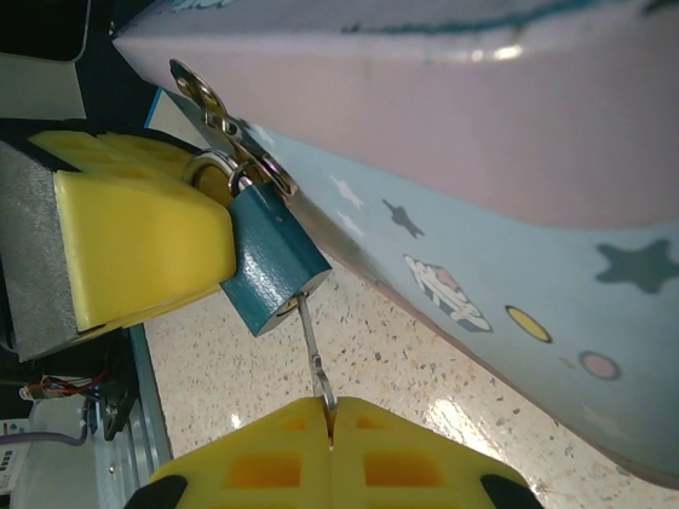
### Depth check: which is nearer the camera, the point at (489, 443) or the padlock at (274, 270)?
padlock at (274, 270)

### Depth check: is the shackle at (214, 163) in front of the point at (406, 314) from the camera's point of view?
yes

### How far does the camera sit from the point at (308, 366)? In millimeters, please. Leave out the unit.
242

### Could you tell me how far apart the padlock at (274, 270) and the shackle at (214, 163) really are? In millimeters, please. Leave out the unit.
32

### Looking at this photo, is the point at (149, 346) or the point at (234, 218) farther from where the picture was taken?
point at (149, 346)

